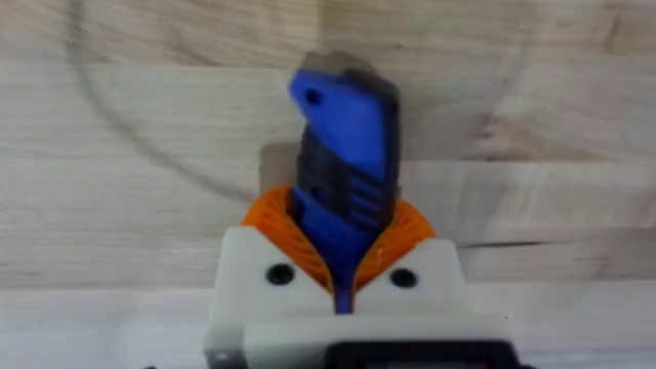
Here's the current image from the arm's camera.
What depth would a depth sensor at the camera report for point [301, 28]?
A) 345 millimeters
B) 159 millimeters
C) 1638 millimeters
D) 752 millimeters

B) 159 millimeters

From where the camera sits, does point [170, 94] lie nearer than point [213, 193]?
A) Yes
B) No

A) Yes

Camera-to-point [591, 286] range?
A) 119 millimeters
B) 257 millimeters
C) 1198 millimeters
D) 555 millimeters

B) 257 millimeters

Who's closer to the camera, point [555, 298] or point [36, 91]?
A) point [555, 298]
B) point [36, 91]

B) point [36, 91]

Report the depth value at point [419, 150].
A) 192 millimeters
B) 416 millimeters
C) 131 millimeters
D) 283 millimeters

A) 192 millimeters

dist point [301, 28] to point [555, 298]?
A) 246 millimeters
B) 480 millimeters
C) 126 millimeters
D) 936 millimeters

A) 246 millimeters

